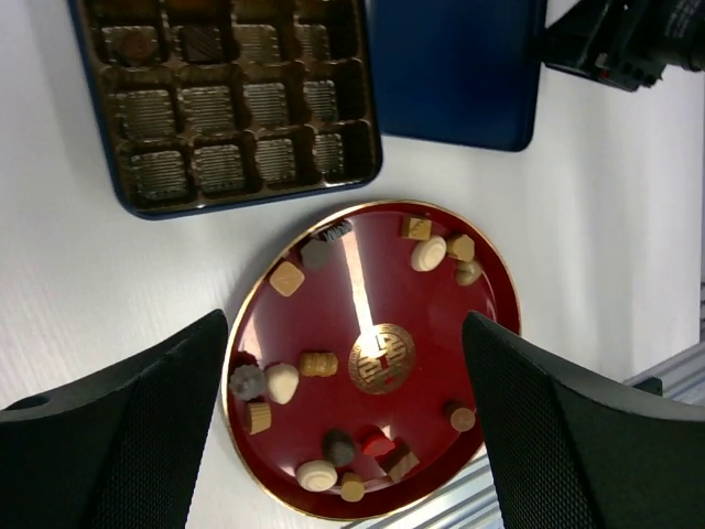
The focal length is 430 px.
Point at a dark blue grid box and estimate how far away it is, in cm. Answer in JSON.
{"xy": [220, 110], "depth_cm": 32.1}
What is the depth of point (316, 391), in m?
0.390
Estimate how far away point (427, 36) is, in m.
0.386
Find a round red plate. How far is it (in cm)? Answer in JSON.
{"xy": [441, 331], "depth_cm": 43.5}
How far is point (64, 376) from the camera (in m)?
0.310
